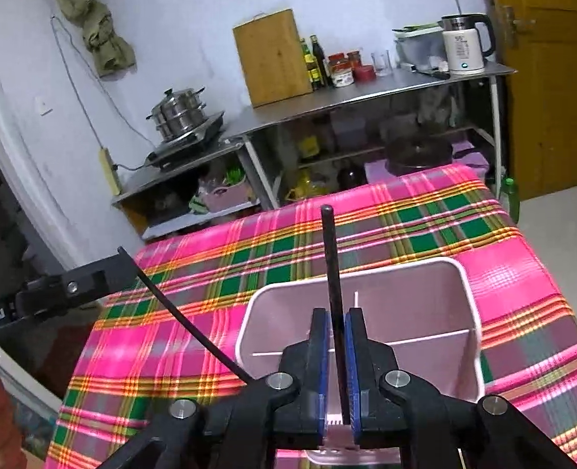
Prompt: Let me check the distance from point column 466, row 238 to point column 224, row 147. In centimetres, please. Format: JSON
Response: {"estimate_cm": 103.9}

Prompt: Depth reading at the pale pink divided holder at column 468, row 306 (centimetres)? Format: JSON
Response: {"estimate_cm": 15.6}

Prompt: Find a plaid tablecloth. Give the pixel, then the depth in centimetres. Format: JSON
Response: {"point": [528, 265], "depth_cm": 28.9}

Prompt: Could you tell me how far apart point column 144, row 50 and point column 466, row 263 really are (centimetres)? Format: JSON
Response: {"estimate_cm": 180.5}

